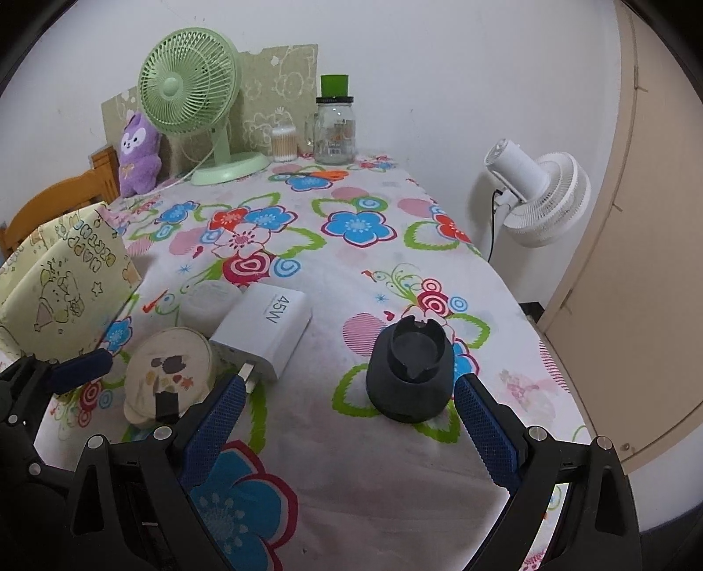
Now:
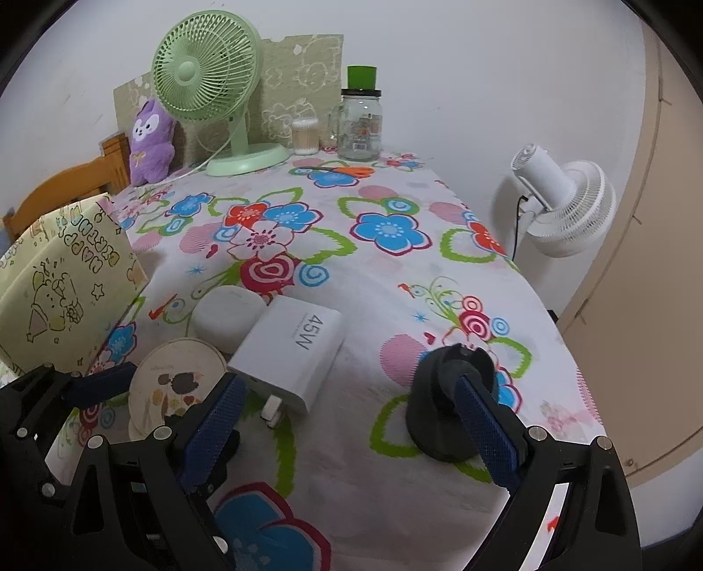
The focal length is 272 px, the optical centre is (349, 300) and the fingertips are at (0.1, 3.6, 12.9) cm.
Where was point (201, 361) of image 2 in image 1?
[188, 345]
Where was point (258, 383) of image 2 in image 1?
[235, 353]
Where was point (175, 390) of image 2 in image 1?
[165, 371]
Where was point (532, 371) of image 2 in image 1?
[490, 343]
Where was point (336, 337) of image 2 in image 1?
[302, 314]
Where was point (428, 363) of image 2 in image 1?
[386, 336]
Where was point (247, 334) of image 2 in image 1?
[225, 315]
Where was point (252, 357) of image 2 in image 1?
[228, 331]
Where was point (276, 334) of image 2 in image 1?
[248, 312]
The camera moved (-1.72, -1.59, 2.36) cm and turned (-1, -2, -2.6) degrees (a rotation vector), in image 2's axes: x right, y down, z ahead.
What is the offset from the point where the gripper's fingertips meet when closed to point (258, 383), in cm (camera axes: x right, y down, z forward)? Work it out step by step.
Same point in image 1: (235, 353)
Lens distortion: small
Without the rotation = (235, 353) rotated by (1, 2, 2.6) degrees = (244, 342)
Shift in y = 342 - 383 = -41 px
Pixels from centre = 342 - 300 = 42 px
Depth = (focal length * move down - pixels from centre * move ahead) / shift = (272 * (-1.59) - 42 * 2.36) / (-41) = (-432.48 - 99.12) / (-41) = -531.6 / (-41) = 13.0 cm
Right of the camera: about -4.7 cm
Down from the camera: about 4.2 cm
From the fingertips = (right, down, depth) - fingertips = (-4.7, 4.2, 13.0) - (0.1, 3.6, 12.9) = (-4.8, 0.6, 0.1) cm
Would closing now pinch that exact spot? maybe
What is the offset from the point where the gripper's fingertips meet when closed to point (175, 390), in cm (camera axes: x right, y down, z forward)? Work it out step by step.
Same point in image 1: (165, 371)
Lens distortion: too large to triangulate
Estimated depth: about 12.7 cm
Right of the camera: about -10.1 cm
Down from the camera: about 5.2 cm
From the fingertips = (right, down, depth) - fingertips = (-10.1, 5.2, 12.7) - (0.1, 3.6, 12.9) = (-10.2, 1.6, -0.2) cm
Would closing now pinch that exact spot? no
